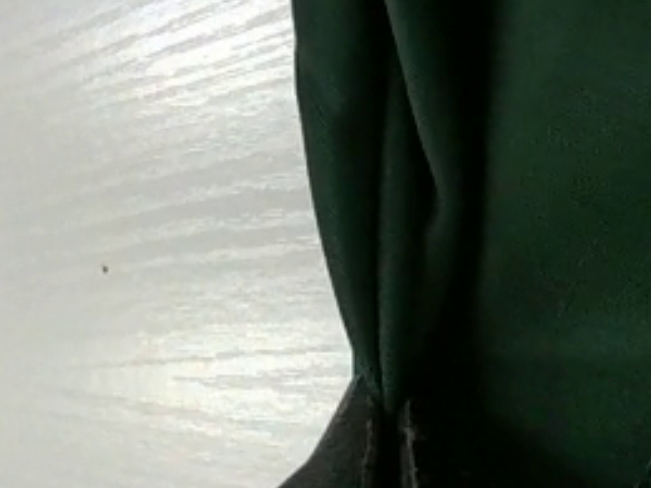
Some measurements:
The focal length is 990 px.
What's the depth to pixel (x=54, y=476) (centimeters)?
23.1 centimeters
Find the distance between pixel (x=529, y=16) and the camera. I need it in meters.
0.136 meters
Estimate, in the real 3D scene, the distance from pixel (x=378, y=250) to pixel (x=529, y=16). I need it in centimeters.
4.0 centimeters
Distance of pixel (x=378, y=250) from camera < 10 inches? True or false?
true
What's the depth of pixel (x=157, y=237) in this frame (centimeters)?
20.1 centimeters
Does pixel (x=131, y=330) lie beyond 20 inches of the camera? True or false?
false
